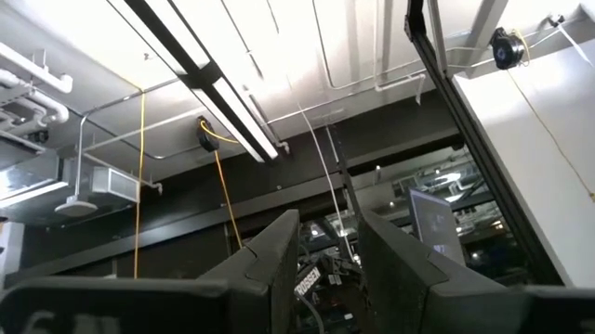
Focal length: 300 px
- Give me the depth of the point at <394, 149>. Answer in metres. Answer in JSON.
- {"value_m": 3.19}
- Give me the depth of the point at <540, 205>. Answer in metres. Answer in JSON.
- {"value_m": 2.48}
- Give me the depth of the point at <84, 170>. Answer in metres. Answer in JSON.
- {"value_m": 2.64}
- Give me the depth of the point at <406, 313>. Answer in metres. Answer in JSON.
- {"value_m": 0.07}
